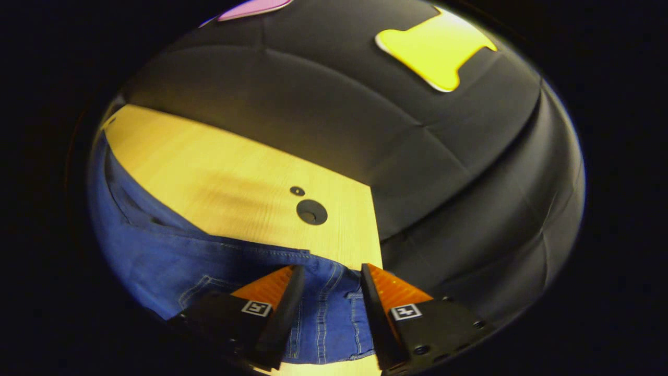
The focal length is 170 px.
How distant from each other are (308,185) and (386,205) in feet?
0.695

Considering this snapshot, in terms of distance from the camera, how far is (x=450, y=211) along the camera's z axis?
1.242 feet

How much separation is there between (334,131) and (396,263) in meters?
0.461

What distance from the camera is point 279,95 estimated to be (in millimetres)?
209

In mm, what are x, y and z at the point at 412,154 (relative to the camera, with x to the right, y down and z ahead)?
(145, -78, 281)

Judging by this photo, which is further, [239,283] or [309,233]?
[309,233]

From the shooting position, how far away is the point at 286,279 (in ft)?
0.348

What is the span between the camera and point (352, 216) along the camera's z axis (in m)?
0.304

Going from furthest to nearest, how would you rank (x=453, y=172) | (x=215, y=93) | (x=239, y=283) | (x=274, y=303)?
1. (x=453, y=172)
2. (x=215, y=93)
3. (x=239, y=283)
4. (x=274, y=303)

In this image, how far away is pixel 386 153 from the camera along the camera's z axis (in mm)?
290

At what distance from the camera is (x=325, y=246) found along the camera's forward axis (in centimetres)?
23.0

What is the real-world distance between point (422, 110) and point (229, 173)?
33.6 centimetres

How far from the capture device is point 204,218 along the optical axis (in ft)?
0.558

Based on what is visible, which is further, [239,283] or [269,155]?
[269,155]

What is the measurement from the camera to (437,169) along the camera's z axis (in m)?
0.298

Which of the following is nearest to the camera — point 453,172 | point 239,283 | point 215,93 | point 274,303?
point 274,303

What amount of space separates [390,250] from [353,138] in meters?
0.428

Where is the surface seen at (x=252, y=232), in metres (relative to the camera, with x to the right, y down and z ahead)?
(-0.107, 0.060, 0.195)

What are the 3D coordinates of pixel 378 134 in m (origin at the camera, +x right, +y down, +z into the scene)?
(0.074, -0.109, 0.261)

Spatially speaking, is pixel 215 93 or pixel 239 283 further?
pixel 215 93

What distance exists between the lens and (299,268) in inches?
5.02

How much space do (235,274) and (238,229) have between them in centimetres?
7.7

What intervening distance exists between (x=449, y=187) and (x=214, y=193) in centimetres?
47.3
